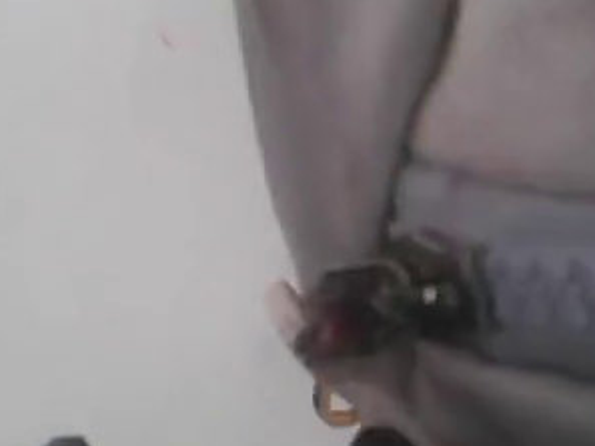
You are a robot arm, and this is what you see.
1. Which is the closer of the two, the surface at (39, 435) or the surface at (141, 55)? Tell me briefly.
The surface at (141, 55) is in front.
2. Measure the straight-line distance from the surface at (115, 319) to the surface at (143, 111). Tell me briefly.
About 6.4 cm, straight-line.
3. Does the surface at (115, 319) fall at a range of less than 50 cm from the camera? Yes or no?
yes
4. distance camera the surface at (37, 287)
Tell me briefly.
Close to 31.3 cm.
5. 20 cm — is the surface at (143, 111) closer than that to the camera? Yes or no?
no
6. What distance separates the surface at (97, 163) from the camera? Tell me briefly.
Approximately 29.1 cm.
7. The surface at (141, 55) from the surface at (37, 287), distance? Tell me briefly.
Around 8.7 cm, point to point.
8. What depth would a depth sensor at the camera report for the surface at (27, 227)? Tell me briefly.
It's about 31.2 cm away.
